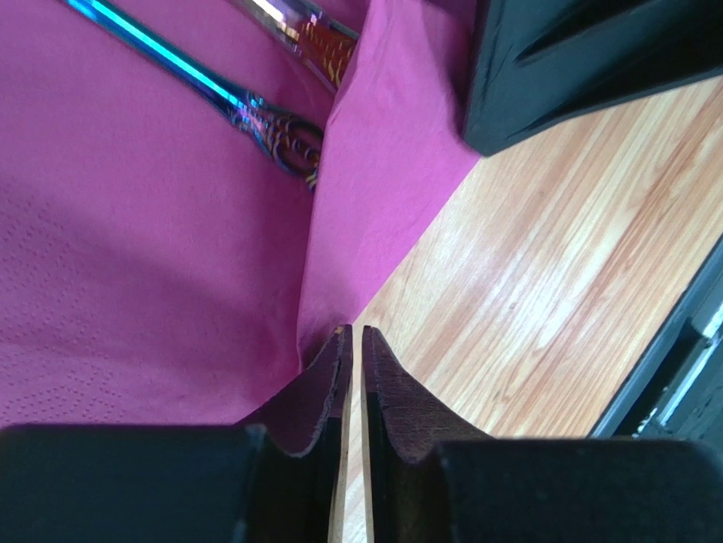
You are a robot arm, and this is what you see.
- i need the depth for the surface at (x=463, y=82)
Round it.
- The depth is 6 inches.
- How far is the surface at (x=553, y=366) from where the picture was taken? Round it.
- 9 inches.
- How far does the surface at (x=431, y=118) lie from the point of view of this shot? Round it.
- I'd estimate 6 inches.
- Please compute the straight-line distance between the surface at (x=58, y=373) and the surface at (x=553, y=366). Round it.
- Roughly 8 inches.
- Determine whether the surface at (x=425, y=259) is positioned at a distance of less than 4 inches from the camera.
- Nope
- Out of the surface at (x=602, y=213) and the surface at (x=58, y=373), which is closer in?
- The surface at (x=58, y=373) is closer.
